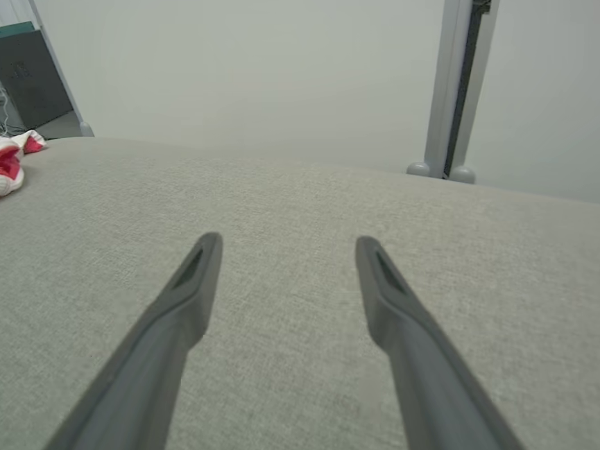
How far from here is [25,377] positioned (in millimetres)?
166

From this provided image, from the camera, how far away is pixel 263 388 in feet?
0.50

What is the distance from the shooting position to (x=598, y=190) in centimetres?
49.7

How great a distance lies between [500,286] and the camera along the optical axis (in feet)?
0.64

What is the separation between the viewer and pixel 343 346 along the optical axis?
0.17 m

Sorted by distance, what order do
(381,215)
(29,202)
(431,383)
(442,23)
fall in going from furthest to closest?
(442,23) > (29,202) > (381,215) > (431,383)

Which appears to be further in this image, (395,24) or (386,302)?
(395,24)

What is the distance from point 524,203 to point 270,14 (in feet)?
1.67

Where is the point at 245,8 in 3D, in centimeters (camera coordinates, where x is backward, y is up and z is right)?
(-58.7, 38.0, -9.6)

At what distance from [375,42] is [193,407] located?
1.803ft

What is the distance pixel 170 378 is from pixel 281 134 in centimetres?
66.4

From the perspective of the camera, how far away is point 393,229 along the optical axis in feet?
0.81

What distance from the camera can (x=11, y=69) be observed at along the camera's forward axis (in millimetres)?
1610

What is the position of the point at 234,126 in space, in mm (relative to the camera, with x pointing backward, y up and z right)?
(-740, 217, -144)

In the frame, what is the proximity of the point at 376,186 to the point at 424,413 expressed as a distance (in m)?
0.26

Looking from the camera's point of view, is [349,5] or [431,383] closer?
[431,383]

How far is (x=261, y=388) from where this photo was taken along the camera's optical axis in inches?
6.02

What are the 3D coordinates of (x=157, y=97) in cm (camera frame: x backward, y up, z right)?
(-80.1, 30.8, -34.5)

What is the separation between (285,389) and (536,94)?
0.53m

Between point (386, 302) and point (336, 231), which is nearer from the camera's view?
point (386, 302)

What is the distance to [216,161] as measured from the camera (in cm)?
39.3

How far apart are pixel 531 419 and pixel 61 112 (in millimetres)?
2390

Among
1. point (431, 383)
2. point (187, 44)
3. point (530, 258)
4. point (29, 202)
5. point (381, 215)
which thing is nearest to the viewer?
point (431, 383)
